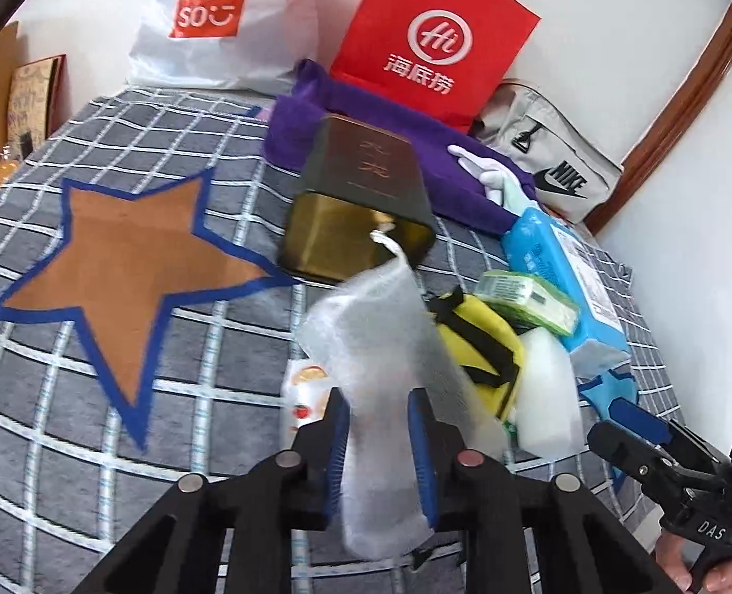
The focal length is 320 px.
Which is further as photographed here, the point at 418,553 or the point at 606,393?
the point at 606,393

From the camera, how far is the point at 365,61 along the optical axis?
0.352 m

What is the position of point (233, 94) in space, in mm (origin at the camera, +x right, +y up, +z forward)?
(-161, 247, 311)

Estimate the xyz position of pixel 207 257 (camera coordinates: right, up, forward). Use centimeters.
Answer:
(-9.3, 2.4, 17.2)

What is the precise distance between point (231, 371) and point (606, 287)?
56.0 centimetres

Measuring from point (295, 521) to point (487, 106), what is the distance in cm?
57.6

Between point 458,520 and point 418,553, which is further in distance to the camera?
point 418,553

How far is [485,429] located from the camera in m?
0.134

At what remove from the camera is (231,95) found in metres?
0.308

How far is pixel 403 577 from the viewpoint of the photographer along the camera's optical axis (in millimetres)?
106

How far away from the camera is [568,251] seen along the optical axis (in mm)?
258

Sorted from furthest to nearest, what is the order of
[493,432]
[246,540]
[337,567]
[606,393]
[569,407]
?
[606,393] → [569,407] → [493,432] → [337,567] → [246,540]

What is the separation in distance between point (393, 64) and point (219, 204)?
0.326 m

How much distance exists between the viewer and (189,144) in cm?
23.0

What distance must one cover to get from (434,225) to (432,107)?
13.38 inches

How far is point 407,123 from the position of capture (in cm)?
40.8

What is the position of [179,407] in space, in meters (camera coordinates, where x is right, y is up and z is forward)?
(-0.083, -0.047, 0.119)

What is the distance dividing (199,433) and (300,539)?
6.3 cm

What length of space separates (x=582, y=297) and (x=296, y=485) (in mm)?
248

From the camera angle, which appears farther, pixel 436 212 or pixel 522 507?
pixel 436 212

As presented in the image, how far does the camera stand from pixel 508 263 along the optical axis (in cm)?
30.9

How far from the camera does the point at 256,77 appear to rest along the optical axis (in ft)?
0.994

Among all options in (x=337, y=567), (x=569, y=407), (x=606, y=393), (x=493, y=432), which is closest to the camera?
(x=337, y=567)
